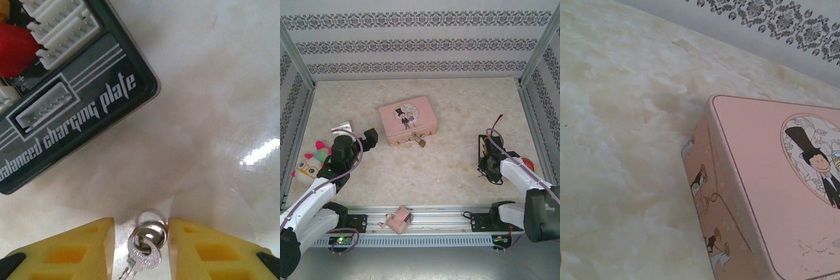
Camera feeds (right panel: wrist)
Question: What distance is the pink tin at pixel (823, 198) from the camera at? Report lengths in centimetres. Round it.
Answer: roughly 26 centimetres

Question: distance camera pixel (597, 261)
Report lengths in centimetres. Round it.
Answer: roughly 24 centimetres

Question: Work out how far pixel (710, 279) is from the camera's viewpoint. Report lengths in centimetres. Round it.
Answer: roughly 26 centimetres

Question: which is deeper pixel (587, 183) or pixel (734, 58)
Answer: pixel (734, 58)

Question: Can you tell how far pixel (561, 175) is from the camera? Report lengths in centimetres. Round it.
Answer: roughly 27 centimetres

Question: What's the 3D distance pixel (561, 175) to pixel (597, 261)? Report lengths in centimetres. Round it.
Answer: roughly 8 centimetres

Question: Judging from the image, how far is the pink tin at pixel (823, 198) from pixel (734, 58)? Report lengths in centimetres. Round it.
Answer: roughly 33 centimetres

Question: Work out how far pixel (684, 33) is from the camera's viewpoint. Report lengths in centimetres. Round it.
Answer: roughly 50 centimetres

